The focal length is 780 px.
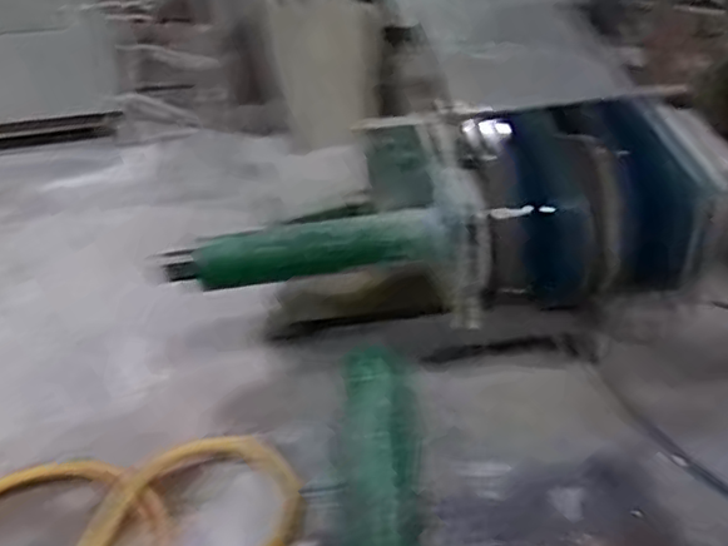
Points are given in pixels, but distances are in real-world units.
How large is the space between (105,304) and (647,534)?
1.268 m

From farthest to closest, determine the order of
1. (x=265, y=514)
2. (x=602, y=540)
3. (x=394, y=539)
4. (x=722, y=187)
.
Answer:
(x=265, y=514) → (x=602, y=540) → (x=722, y=187) → (x=394, y=539)

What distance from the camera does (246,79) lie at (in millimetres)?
2617

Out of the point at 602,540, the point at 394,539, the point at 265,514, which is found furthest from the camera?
the point at 265,514

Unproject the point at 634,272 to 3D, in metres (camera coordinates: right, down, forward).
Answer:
(0.451, -0.001, 1.293)

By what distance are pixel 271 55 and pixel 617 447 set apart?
1472 mm

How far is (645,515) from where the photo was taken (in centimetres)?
145.7

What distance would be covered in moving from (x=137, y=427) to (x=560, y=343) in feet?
3.354

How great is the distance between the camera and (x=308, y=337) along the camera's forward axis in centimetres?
184.6

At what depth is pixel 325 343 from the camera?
1850 millimetres

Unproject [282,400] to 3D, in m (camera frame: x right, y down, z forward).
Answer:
(-0.196, 0.306, 1.874)

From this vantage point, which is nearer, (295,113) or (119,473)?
(119,473)

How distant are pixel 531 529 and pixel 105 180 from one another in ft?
4.904

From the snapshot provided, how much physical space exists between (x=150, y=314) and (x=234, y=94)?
108.7cm

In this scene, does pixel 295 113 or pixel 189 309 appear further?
pixel 295 113

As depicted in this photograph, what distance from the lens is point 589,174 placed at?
3.853 feet

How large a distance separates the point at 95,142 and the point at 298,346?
121.0cm

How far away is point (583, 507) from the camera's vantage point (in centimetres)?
144.6

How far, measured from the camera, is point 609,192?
3.880ft

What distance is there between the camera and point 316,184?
1854mm

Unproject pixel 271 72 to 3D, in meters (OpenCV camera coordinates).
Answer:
(-0.290, -0.629, 2.438)

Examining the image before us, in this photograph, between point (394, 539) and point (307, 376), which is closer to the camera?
point (394, 539)

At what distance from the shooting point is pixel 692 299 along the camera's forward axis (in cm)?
143.9
